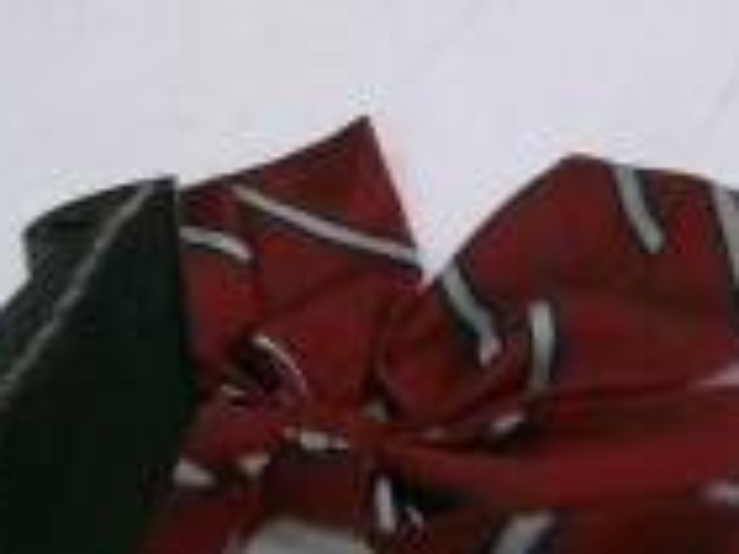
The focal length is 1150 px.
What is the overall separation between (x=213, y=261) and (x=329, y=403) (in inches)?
2.07

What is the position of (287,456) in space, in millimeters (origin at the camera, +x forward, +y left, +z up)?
(171, 12, -26)

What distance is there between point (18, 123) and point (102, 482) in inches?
8.56

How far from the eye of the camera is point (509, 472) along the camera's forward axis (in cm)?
15.5

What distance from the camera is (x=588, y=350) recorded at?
0.18 m

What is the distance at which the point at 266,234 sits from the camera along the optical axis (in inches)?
8.74

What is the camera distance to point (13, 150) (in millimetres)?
275

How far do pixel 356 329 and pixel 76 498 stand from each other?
12.0 centimetres

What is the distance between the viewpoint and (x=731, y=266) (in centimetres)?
19.7

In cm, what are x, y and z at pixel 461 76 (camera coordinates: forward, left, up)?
(27.3, -2.2, 4.8)

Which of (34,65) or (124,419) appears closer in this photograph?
(124,419)

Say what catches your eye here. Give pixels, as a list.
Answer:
- bow tie [519, 393]

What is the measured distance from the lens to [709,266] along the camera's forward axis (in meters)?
0.20

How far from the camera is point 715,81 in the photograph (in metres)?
0.26

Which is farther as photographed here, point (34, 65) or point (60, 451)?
point (34, 65)

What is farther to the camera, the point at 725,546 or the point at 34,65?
the point at 34,65

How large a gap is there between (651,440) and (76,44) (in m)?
0.21

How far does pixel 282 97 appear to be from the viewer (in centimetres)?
27.6
